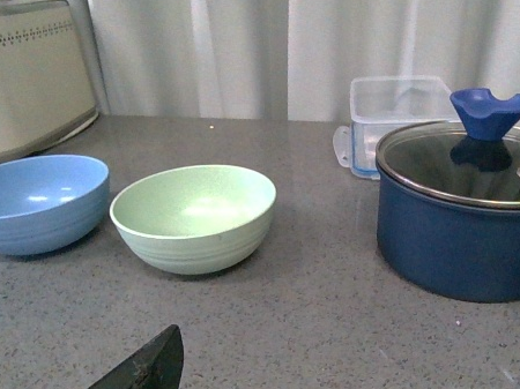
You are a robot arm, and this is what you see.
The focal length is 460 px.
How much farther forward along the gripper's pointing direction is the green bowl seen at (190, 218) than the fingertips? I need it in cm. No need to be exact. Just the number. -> 30
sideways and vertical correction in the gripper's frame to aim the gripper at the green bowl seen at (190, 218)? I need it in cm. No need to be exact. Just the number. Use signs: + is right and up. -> (-14, -13)
